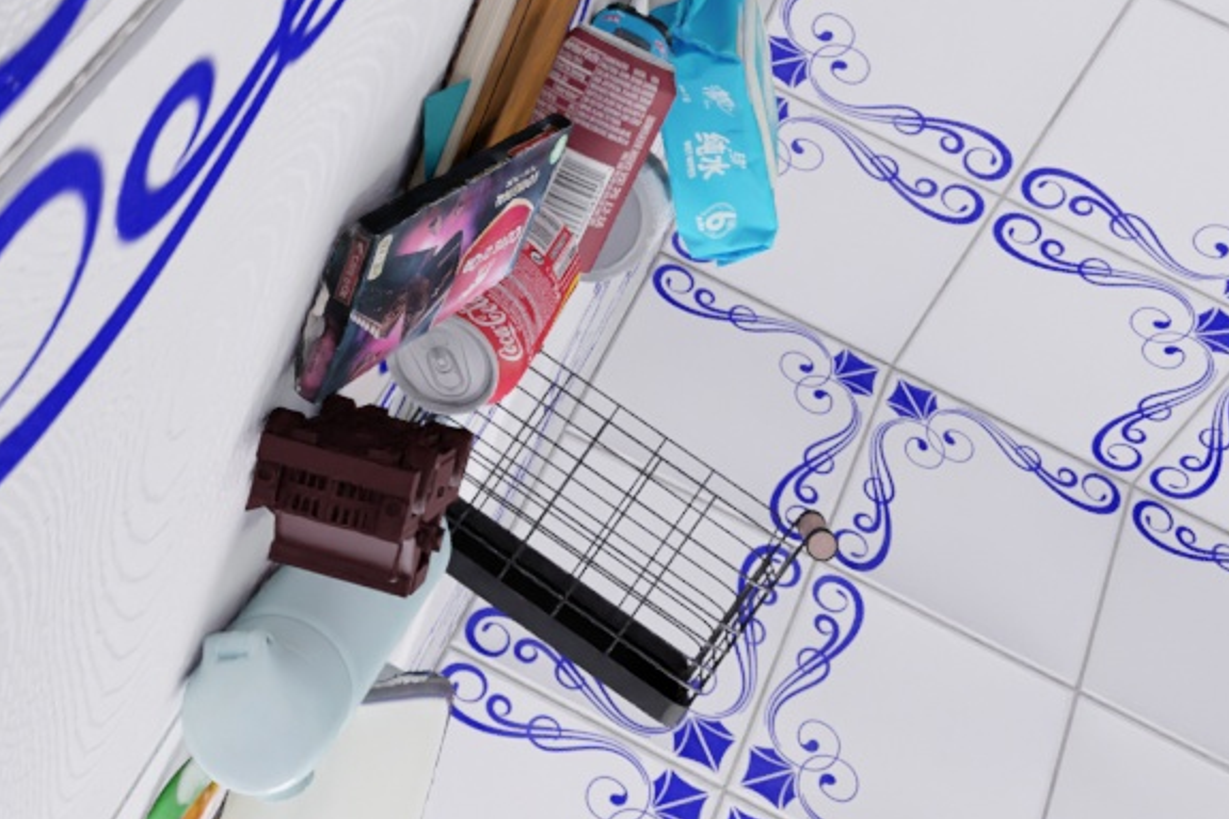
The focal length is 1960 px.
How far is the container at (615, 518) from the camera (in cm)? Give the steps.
Opposite edges: (458, 420), (751, 623)
Real size across the view ≈ 19.9 cm
Apparent size = sqrt((751 - 458)^2 + (623 - 420)^2) = 356 px
Distance = focal length * real size / apparent size = 1960 * 19.9 / 356 = 109.6 cm
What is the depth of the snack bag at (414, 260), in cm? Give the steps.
Opposite edges: (565, 118), (302, 396)
Real size across the view ≈ 14.1 cm
Apparent size = sqrt((565 - 302)^2 + (396 - 118)^2) = 383 px
Distance = focal length * real size / apparent size = 1960 * 14.1 / 383 = 72.2 cm
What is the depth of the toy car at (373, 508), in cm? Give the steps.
Opposite edges: (257, 450), (457, 500)
Real size across the view ≈ 7.9 cm
Apparent size = sqrt((457 - 257)^2 + (500 - 450)^2) = 206 px
Distance = focal length * real size / apparent size = 1960 * 7.9 / 206 = 75.2 cm
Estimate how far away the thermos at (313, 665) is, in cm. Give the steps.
Opposite edges: (444, 533), (262, 797)
Real size across the view ≈ 14.3 cm
Apparent size = sqrt((444 - 262)^2 + (797 - 533)^2) = 321 px
Distance = focal length * real size / apparent size = 1960 * 14.3 / 321 = 87.3 cm
